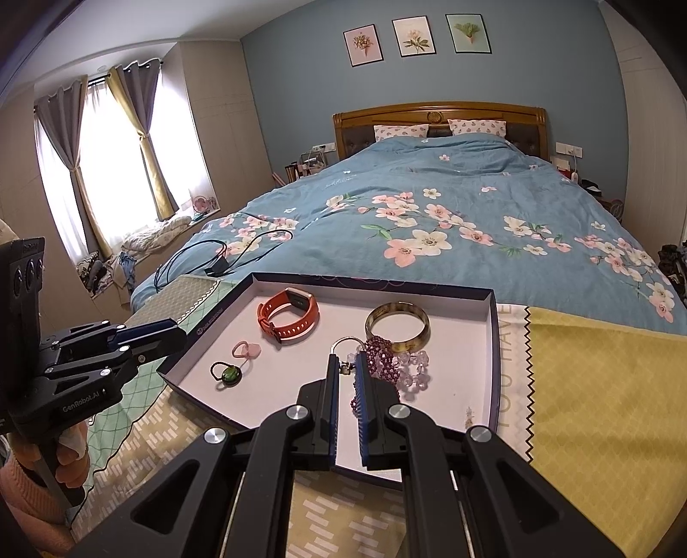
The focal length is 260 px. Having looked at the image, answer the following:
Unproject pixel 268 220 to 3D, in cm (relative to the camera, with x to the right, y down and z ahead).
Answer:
(-30.3, -30.3, 98.7)

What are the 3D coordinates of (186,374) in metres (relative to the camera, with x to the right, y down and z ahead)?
(-0.175, 0.085, 0.246)

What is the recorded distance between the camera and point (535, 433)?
0.442ft

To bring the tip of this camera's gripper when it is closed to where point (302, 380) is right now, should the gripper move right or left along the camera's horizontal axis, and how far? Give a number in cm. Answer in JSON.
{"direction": "left", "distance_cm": 3.8}

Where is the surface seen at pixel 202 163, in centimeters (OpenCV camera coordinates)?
(-131.0, -123.2, 194.9)

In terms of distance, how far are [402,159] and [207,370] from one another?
4.625 ft

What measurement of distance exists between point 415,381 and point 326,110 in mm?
2565

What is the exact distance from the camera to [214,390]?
0.225 metres

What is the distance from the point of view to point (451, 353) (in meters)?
0.214

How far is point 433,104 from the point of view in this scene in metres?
1.564

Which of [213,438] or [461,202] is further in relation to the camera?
[461,202]

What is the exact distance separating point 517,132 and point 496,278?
5.880 ft

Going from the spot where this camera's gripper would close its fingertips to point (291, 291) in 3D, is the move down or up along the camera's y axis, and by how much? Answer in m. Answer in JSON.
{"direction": "up", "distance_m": 0.043}

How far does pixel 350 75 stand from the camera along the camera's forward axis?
169.8 cm

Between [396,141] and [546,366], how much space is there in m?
1.890

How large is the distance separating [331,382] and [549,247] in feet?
2.083

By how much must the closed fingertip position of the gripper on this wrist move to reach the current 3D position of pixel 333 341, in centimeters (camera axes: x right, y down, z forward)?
(-1.2, 0.6, 12.4)

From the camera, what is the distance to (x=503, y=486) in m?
0.041

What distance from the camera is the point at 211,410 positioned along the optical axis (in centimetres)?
17.5

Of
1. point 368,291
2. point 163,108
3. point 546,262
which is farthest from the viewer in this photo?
point 163,108

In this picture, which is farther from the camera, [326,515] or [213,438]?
[326,515]

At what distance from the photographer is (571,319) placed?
19.3cm

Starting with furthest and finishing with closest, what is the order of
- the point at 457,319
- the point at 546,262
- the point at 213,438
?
the point at 546,262 → the point at 457,319 → the point at 213,438

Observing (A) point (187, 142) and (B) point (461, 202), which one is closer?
(B) point (461, 202)

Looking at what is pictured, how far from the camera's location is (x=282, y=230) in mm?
862

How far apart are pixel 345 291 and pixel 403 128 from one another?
6.304 ft

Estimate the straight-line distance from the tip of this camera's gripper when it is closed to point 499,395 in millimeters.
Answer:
104
